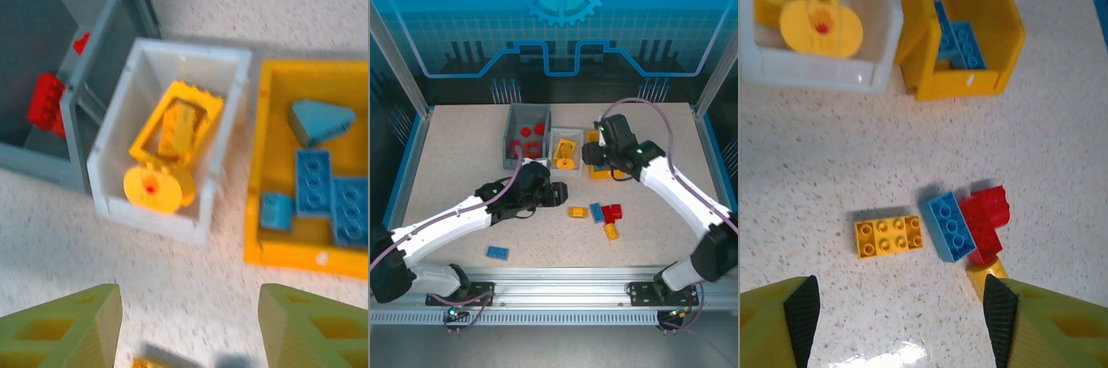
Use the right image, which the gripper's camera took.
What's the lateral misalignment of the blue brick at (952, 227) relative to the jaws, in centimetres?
Right by 4.9 cm
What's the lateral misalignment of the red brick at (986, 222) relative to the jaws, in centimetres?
Right by 8.8 cm
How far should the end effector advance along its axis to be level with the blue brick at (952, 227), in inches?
7.0 in
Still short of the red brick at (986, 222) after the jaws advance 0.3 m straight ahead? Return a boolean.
False
